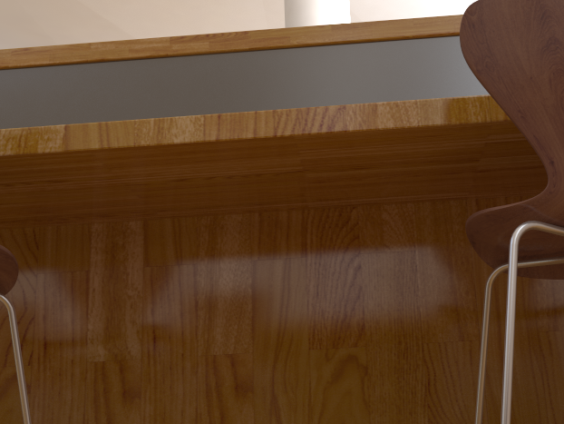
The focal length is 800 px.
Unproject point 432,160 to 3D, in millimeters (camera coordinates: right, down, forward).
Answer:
(275, -94, 1451)

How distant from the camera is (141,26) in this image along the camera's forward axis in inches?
272

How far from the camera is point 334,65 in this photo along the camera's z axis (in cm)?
188

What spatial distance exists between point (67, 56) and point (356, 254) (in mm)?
857

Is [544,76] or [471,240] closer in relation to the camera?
[544,76]

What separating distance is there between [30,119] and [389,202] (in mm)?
879

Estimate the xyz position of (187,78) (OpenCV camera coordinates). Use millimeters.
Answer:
(-224, -316, 1920)

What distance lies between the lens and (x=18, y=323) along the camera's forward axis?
1.77 metres

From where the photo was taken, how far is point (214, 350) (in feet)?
5.56

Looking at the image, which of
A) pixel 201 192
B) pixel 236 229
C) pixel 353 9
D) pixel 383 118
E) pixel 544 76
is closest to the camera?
pixel 544 76

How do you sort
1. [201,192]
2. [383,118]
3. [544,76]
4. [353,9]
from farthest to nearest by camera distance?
[353,9] → [201,192] → [383,118] → [544,76]

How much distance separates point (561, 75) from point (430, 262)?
0.66 m

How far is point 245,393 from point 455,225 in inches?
22.1

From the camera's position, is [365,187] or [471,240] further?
[365,187]

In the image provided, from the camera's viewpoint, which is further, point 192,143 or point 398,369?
point 398,369

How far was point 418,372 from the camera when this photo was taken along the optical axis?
1628 millimetres

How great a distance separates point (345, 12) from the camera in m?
5.12

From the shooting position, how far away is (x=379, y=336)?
1.66m

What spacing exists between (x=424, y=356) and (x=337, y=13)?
3.77m

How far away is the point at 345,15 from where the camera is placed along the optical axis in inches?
201

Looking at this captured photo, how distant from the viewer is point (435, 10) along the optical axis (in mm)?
6065

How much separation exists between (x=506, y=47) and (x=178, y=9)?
569 cm

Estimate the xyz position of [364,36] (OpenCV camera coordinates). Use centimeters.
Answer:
(20, -41, 188)
